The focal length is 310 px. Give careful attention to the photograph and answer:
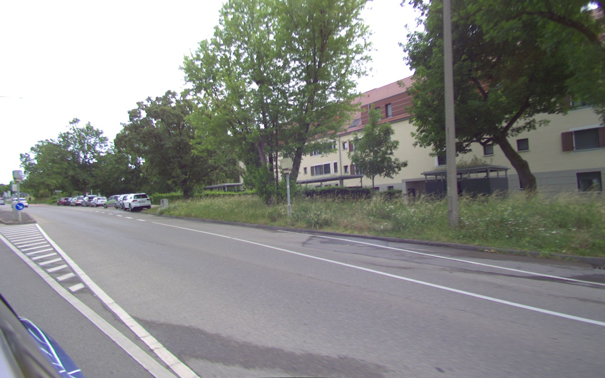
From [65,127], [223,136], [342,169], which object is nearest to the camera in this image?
[223,136]

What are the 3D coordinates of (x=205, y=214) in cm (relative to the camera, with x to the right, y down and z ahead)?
(-542, 148, 1839)

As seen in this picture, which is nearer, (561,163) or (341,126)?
(341,126)

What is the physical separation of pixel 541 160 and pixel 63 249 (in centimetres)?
2835

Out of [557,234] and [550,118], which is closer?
[557,234]

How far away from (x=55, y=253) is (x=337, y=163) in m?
32.9

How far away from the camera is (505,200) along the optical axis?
38.6ft

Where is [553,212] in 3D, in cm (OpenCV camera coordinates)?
(790, 74, 971)

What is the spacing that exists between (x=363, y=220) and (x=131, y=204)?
25.7m

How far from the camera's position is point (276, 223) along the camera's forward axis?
44.7 ft

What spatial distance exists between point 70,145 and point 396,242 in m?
65.6

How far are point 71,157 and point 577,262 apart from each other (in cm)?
7361

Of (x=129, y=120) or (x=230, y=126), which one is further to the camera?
(x=129, y=120)

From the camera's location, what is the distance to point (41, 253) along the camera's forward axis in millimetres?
8354

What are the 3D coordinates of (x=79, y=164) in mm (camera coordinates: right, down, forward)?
(-42374, -4346, 60953)

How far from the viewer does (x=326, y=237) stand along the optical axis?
10.7 m

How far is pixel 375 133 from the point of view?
990 inches

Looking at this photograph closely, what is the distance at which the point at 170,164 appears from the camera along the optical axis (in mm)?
27656

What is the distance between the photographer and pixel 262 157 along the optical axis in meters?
18.5

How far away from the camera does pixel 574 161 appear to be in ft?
70.3

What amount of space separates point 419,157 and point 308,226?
2143cm

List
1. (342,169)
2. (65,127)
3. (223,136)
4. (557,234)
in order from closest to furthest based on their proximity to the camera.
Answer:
(557,234)
(223,136)
(342,169)
(65,127)

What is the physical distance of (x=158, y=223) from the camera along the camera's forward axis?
17430mm
